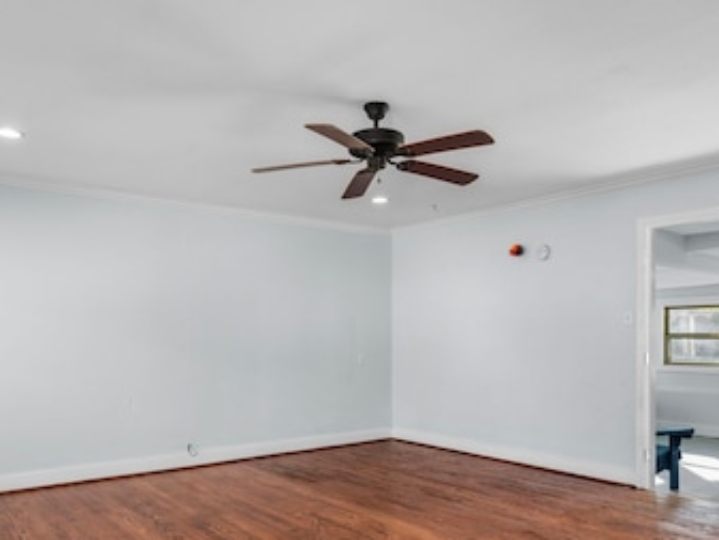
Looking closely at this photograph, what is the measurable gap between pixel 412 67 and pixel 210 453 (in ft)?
14.1

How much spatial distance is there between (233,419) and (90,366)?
146 cm

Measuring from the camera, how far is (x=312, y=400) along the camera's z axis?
6723 mm

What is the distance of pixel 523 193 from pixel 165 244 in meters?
3.28

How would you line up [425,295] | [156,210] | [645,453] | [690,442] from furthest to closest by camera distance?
[690,442]
[425,295]
[156,210]
[645,453]

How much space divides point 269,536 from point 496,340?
3225 millimetres

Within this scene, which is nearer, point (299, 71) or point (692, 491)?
point (299, 71)

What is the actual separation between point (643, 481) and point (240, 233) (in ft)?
14.1

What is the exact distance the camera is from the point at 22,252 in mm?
5151

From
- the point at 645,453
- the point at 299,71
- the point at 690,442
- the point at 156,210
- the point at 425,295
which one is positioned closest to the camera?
the point at 299,71

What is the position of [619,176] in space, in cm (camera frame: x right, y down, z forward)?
(207, -73, 504)

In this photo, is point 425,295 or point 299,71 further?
point 425,295

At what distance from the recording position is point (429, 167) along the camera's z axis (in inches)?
149

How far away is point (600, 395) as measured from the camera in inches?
207

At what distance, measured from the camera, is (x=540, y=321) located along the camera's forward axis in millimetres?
5805

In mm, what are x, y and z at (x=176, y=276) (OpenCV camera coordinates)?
(-1697, 81, 5909)

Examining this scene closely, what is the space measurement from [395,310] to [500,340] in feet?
5.28

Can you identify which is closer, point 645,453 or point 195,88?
point 195,88

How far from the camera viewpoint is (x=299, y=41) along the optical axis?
2804 millimetres

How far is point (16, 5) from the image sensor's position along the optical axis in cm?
255

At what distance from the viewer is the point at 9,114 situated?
3745 mm

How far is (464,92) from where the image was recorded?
11.0ft

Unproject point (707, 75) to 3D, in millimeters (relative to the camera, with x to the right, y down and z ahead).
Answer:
(1697, -931, 3128)
